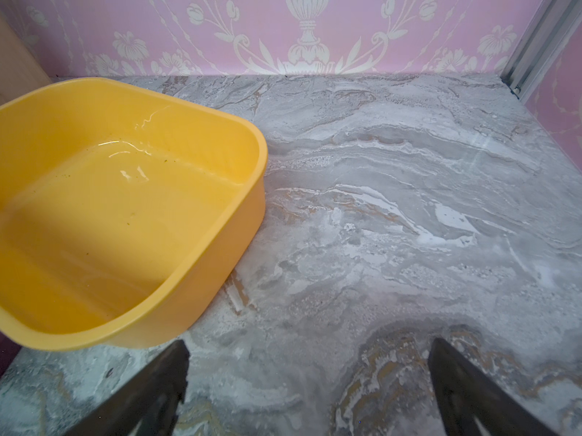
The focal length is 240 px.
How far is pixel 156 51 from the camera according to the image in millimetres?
394

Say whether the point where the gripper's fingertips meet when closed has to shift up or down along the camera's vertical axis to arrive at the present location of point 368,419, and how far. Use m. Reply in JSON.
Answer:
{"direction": "down", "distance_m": 0.055}

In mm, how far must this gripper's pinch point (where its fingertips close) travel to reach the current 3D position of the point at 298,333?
71

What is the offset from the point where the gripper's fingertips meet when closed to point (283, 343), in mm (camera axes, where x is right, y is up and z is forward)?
(-10, -27, 65)

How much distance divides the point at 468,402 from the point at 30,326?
0.566ft

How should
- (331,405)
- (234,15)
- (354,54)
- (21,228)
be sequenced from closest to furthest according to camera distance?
1. (331,405)
2. (21,228)
3. (234,15)
4. (354,54)

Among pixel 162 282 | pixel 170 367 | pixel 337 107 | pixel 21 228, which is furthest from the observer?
pixel 337 107

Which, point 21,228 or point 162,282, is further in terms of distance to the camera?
point 21,228

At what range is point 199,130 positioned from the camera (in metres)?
0.215

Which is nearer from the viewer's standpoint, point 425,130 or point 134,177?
point 134,177

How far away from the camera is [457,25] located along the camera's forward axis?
33.2 centimetres

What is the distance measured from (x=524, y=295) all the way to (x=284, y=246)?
0.175 m

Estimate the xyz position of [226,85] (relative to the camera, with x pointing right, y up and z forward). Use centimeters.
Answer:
(-9.3, 17.9, 35.7)

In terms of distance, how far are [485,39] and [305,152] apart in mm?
332

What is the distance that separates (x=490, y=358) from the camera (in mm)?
146

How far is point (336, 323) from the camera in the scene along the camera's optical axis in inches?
6.48

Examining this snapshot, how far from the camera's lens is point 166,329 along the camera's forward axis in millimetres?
143

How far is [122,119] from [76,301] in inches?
6.77

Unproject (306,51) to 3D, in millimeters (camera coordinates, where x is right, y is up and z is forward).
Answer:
(25, 241, 374)

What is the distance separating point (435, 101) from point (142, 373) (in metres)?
0.373

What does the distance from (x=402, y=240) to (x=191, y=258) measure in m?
0.158

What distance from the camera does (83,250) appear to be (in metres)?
0.208

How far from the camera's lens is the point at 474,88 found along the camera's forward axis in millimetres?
318

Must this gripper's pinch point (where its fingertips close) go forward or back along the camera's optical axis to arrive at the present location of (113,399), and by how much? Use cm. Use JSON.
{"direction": "back", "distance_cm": 2.5}

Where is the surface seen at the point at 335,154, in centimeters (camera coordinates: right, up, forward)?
(4.9, 6.4, 26.0)

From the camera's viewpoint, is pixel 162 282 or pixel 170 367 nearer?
pixel 170 367

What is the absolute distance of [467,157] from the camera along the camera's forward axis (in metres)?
0.245
